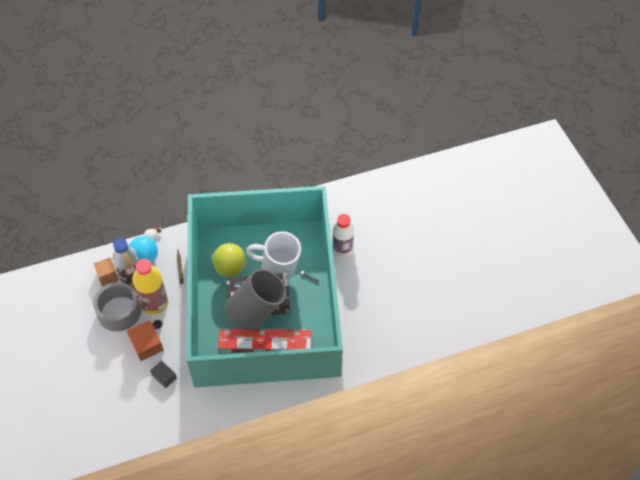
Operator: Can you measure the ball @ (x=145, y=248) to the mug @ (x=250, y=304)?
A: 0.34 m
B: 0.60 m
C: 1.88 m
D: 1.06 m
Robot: A
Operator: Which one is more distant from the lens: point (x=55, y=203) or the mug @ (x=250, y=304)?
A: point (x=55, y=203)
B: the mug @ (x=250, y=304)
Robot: A
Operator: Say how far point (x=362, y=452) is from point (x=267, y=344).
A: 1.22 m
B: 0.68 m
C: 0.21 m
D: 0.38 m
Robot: D
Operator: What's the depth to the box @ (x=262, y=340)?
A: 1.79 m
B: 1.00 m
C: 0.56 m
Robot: A
